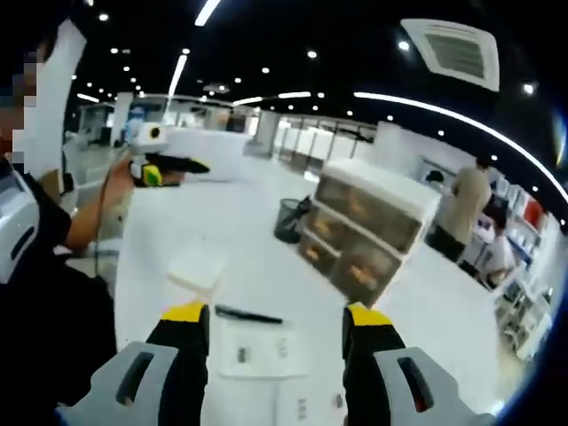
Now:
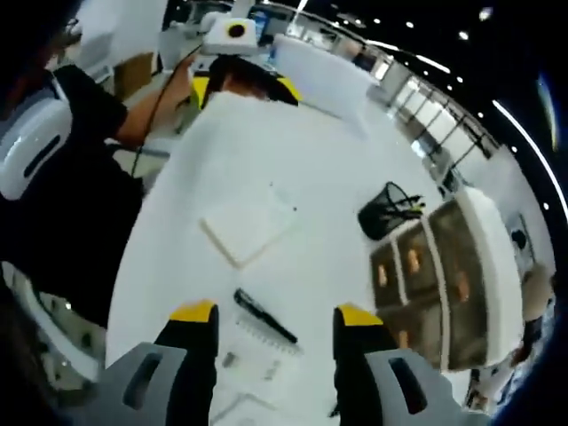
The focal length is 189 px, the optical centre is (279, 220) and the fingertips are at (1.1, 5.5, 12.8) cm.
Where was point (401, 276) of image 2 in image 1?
[325, 244]
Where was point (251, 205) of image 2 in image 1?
[197, 253]
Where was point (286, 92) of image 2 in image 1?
[201, 167]
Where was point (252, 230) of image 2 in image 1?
[205, 267]
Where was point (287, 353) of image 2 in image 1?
[281, 330]
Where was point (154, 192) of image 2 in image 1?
[122, 266]
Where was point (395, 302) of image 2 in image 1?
[333, 261]
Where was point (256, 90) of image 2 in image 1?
[177, 174]
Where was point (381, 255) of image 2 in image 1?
[303, 245]
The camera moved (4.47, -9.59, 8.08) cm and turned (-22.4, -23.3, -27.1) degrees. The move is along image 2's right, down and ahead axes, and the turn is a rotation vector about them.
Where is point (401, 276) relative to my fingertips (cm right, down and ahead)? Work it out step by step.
In image 1: (325, 244)
Lens distortion: too large to triangulate
Depth by eye ~ 23.0 cm
Right of the camera ~ 18.4 cm
Down from the camera ~ 8.5 cm
From the fingertips = (right, down, depth) - fingertips = (18.4, 8.5, 23.0) - (1.1, 5.5, 12.8) = (17.3, 3.0, 10.2) cm
Between the fingers? no
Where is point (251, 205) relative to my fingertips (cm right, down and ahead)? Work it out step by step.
In image 1: (197, 253)
Lens distortion: small
Without the rotation = (197, 253) rotated by (22.4, 23.3, 27.1) degrees = (287, 158)
Disparity in y = 158 - 205 = -47 px
Pixels from centre = 158 - 220 = -62 px
Depth = (focal length * move down - pixels from centre * move ahead) / disparity = (189 * (-9.59) - (-62) * 8.08) / (-47) = (-1812.51 - (-500.96)) / (-47) = -1311.55 / (-47) = 27.9 cm
Right of the camera = (x - centre x) * depth / focal length = (251 - 279) * 27.9 / 189 = -4.1 cm
Down from the camera = (y - centre y) * depth / focal length = (205 - 220) * 27.9 / 189 = -2.2 cm
From the fingertips = (right, down, depth) - fingertips = (-4.1, -2.2, 27.9) - (1.1, 5.5, 12.8) = (-5.2, -7.7, 15.1) cm
Between the fingers? no
